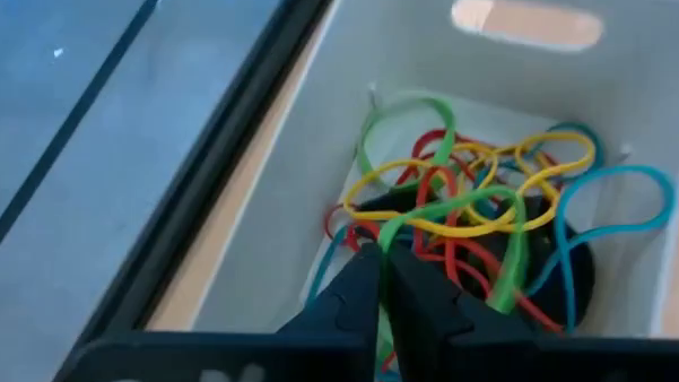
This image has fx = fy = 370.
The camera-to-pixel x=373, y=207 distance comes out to 7.3 inches.
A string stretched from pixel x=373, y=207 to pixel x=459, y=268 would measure 2.2 inches.
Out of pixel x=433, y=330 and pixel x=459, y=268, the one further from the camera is pixel x=459, y=268.
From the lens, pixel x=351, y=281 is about 3.1 inches away.
